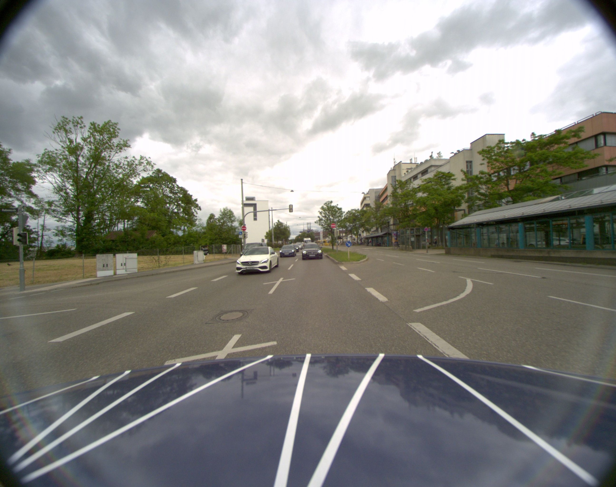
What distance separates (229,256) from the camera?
29109 millimetres

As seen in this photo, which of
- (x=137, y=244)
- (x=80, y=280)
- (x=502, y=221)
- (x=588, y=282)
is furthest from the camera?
(x=137, y=244)

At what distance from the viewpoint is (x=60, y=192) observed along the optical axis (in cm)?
2481

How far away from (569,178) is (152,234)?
59.3 meters

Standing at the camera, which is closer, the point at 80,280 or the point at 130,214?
the point at 80,280

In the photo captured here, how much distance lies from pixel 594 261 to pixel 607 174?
836 inches

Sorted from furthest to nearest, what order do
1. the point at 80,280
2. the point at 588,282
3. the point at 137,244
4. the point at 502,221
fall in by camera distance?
the point at 137,244 → the point at 502,221 → the point at 80,280 → the point at 588,282

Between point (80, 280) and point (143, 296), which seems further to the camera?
point (80, 280)

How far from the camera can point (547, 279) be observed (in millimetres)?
7874

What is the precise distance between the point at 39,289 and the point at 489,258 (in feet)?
92.9

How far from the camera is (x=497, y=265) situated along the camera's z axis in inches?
480

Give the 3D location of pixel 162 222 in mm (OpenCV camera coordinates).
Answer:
(-25413, -4097, 37417)

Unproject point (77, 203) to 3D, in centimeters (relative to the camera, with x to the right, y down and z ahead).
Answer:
(-2450, -449, 2287)

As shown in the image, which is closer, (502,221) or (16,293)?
(16,293)

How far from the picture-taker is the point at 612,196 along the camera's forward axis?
12.3 meters

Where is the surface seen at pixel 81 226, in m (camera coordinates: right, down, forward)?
(-25.87, -2.16, 24.61)

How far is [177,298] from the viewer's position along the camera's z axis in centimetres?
703

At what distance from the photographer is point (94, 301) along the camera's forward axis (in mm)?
7297

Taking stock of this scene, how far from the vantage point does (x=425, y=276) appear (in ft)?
27.8

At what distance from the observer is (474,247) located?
65.0ft

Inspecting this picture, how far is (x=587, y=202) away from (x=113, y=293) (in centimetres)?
2504

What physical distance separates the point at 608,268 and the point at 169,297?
64.9ft

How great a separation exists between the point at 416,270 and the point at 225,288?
27.6ft
